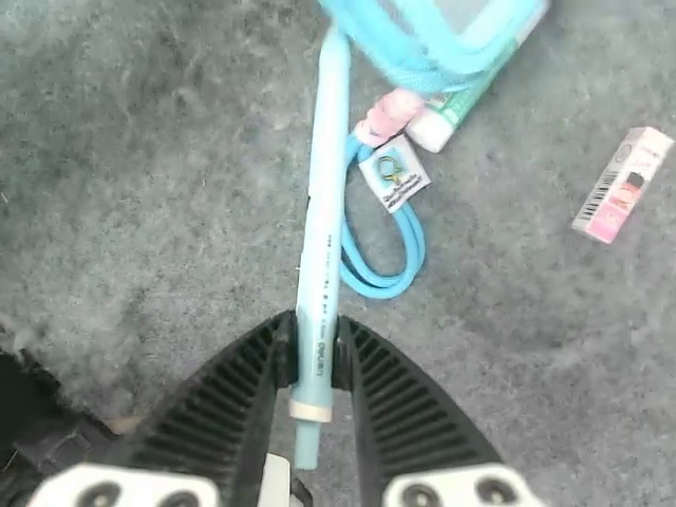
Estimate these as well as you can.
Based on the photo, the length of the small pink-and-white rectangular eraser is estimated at 59 mm.
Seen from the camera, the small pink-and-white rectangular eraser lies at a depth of 237 mm.
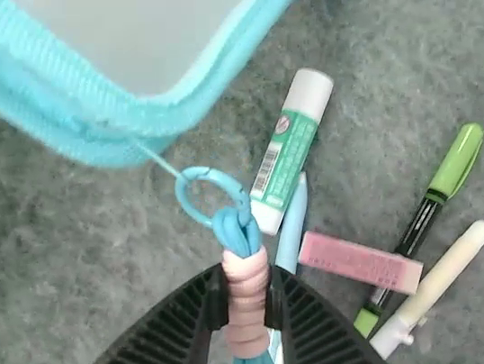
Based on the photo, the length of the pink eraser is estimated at 60 mm.
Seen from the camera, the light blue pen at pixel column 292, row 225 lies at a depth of 204 mm.
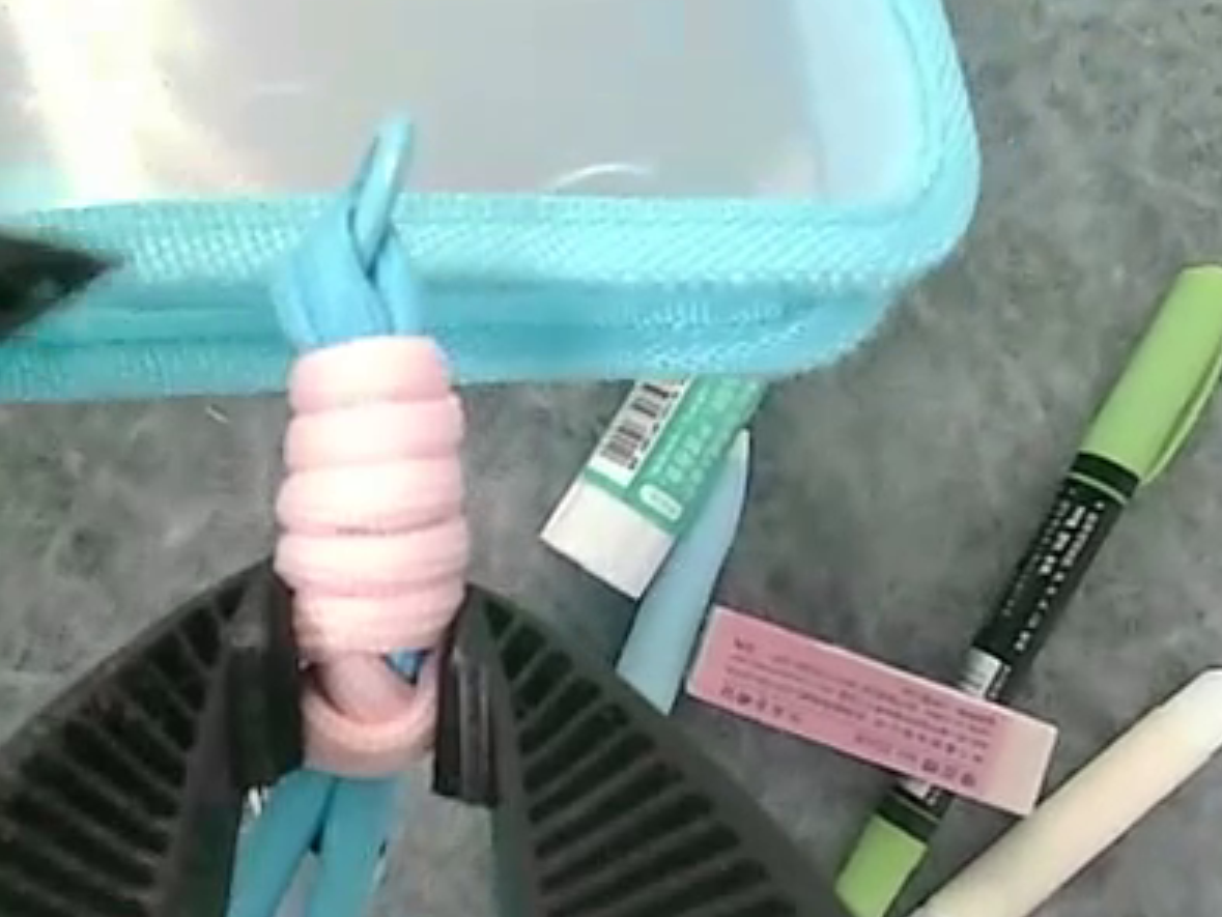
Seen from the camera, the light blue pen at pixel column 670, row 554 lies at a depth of 238 mm.
